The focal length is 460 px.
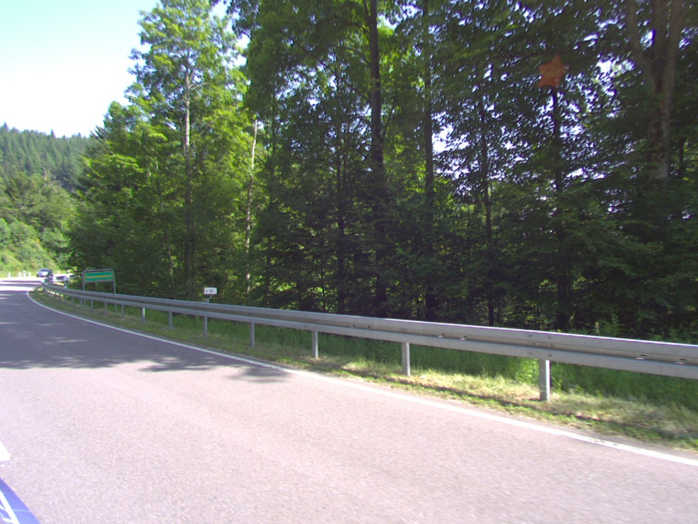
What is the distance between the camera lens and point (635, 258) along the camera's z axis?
862 cm

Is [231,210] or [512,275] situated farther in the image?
[231,210]

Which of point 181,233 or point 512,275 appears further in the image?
point 181,233

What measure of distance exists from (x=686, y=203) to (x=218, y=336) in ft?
34.3

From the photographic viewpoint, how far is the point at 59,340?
10.5 metres

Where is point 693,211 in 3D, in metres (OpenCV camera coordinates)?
(6.92, -0.98, 9.06)

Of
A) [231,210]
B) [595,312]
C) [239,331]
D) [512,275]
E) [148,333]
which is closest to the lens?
[595,312]

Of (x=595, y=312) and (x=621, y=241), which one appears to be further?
(x=595, y=312)

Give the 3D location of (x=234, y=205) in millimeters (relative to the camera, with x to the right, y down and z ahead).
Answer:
(-7316, -3494, 29755)

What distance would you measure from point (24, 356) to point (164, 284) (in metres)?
21.2

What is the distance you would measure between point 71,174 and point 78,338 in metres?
41.2

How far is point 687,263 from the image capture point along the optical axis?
7.98 m

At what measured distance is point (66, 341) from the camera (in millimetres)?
10330

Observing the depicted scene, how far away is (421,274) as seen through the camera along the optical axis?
1027cm

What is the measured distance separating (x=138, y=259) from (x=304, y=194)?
504 inches

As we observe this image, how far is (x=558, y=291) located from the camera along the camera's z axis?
9.89m

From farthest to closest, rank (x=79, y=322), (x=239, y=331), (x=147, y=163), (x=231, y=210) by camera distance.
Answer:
(x=231, y=210) → (x=147, y=163) → (x=79, y=322) → (x=239, y=331)

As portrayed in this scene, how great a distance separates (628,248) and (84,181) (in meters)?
47.9

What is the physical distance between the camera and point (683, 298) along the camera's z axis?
27.6 feet

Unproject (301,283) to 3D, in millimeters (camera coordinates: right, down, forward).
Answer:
(-1493, 649, 14586)

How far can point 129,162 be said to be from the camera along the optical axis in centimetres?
2644

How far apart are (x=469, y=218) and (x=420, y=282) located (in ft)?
7.12

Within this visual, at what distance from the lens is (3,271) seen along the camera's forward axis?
79.1 metres
